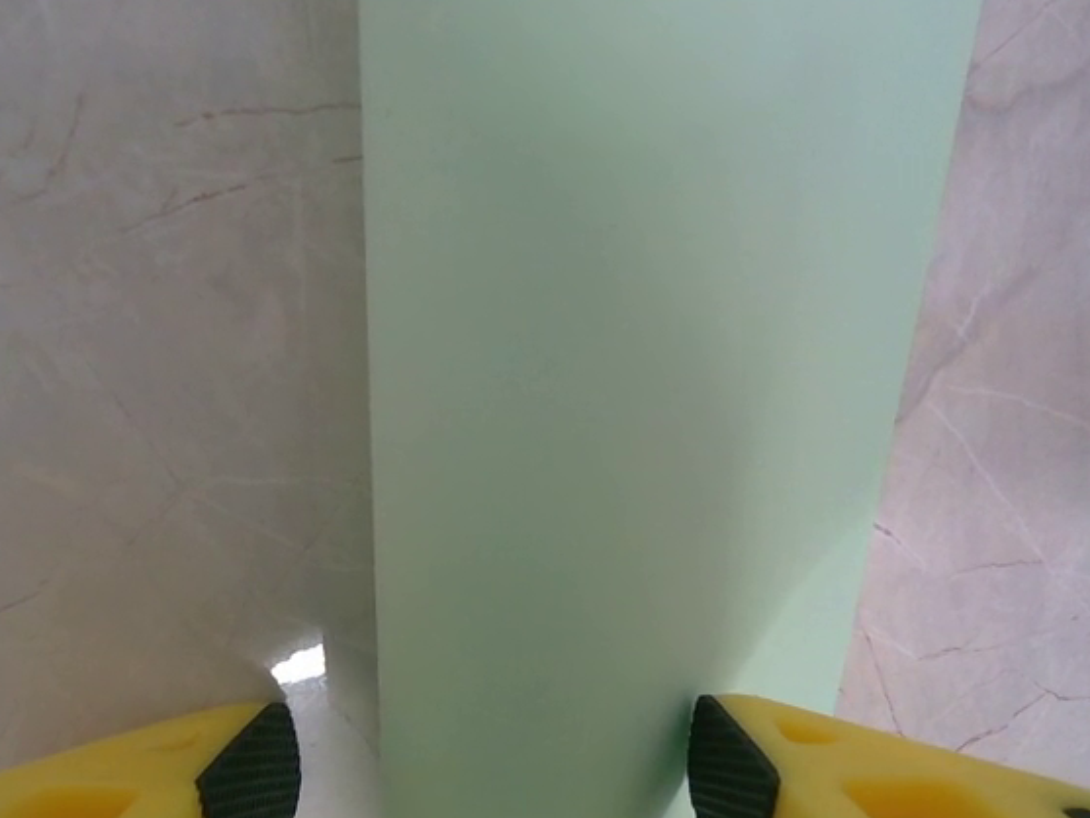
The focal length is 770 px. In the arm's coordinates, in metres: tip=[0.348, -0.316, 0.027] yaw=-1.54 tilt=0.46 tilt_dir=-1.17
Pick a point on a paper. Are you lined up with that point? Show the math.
Paper: at (648, 363)
Going straight down, the gripper lands at: (464, 703)
Error right in the picture: about 0.025 m
Error up in the picture: about 0.042 m
Picture right, in the arm's axes = (cos(yaw), sin(yaw)) = (cos(-1.54), sin(-1.54)) = (0.031, -1.000)
Picture up, in the arm's axes = (-sin(yaw), cos(yaw)) = (1.000, 0.031)
Move = error right * picture right + error up * picture up = 0.025 * (0.031, -1.000) + 0.042 * (1.000, 0.031) = (0.043, -0.024) m
Target = tip + move = (0.348, -0.316) + (0.043, -0.024) = (0.391, -0.340) m
Length of the move = sqrt(0.043^2 + (-0.024)^2) = 0.049 m
Lined up (within 0.02 m)? 0.049 >= 0.02, so no
